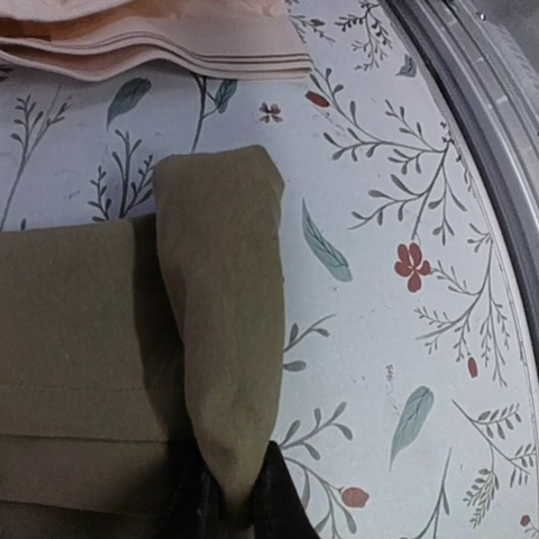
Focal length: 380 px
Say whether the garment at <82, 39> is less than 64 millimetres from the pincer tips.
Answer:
Nope
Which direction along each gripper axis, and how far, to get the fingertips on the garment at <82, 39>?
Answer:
56 millimetres to the left, then 111 millimetres up, then 77 millimetres forward
